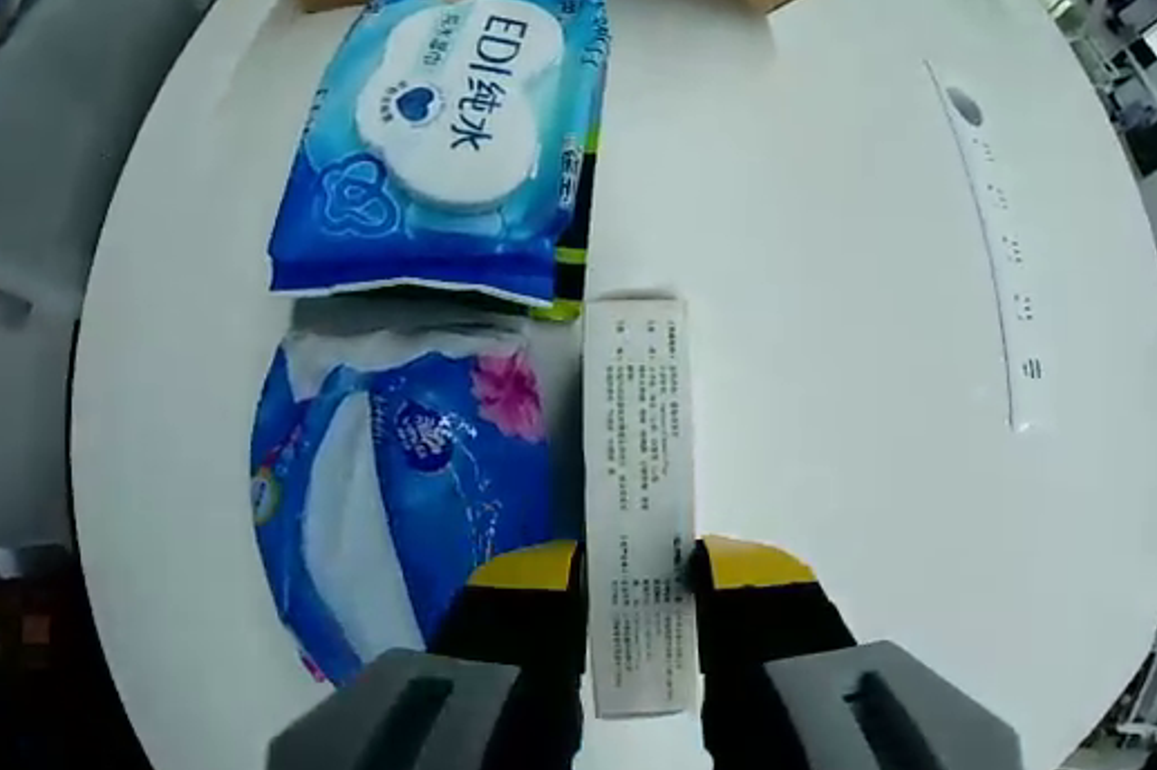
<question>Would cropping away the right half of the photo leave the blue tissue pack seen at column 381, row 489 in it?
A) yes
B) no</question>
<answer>A</answer>
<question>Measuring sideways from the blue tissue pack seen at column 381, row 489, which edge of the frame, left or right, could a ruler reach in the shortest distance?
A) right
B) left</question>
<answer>B</answer>
